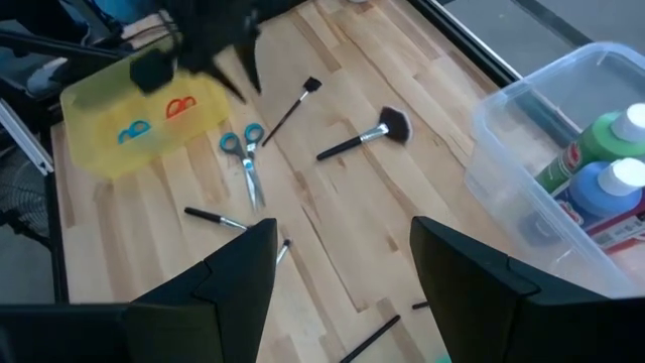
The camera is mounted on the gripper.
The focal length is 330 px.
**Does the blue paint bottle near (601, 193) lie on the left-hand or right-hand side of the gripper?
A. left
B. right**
B. right

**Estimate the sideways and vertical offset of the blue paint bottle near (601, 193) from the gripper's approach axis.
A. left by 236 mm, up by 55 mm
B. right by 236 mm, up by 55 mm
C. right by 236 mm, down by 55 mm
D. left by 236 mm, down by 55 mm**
C. right by 236 mm, down by 55 mm

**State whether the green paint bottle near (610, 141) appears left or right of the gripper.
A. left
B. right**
B. right

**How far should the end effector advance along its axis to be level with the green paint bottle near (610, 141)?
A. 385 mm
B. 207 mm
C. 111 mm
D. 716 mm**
B. 207 mm

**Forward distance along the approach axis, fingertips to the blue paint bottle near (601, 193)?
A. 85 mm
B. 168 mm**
B. 168 mm

